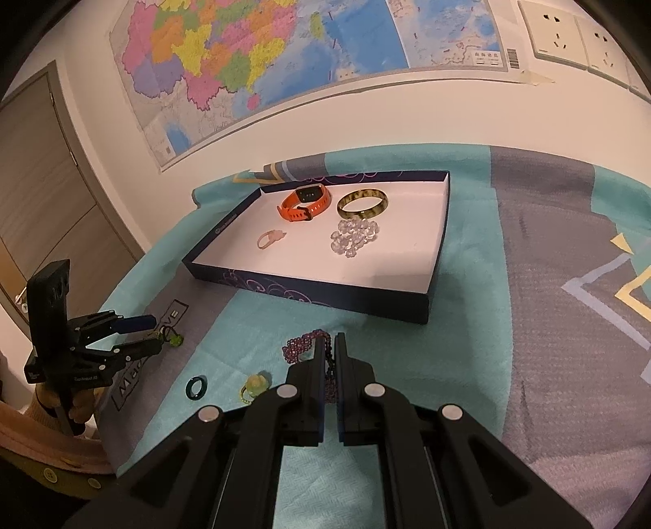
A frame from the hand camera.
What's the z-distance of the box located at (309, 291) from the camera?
194 mm
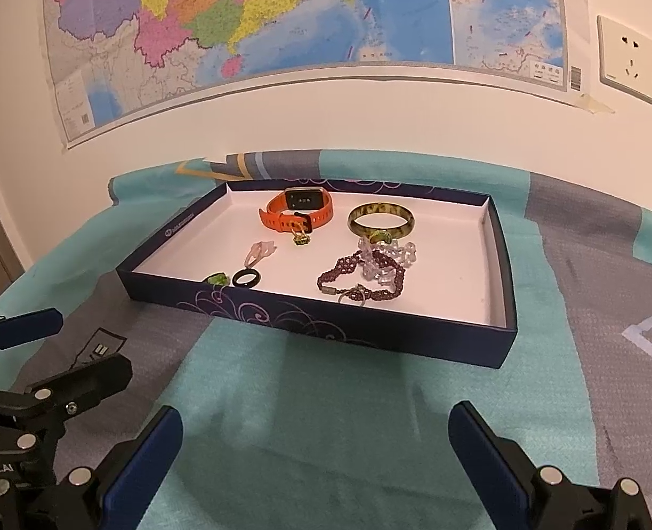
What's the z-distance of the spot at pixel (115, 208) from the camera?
493 mm
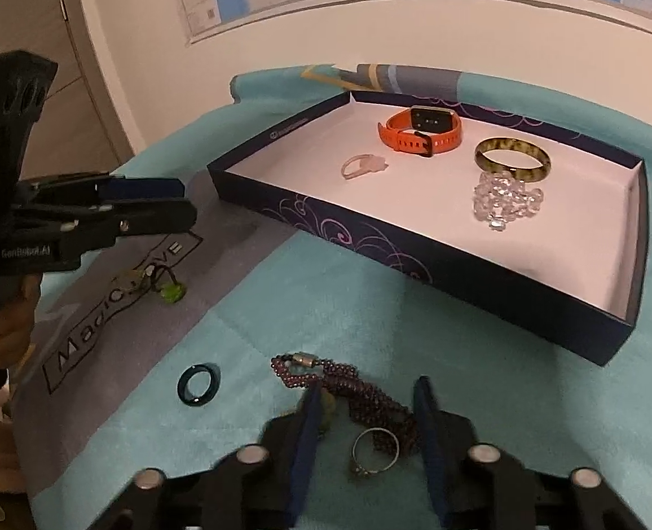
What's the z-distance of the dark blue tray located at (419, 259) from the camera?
162 mm
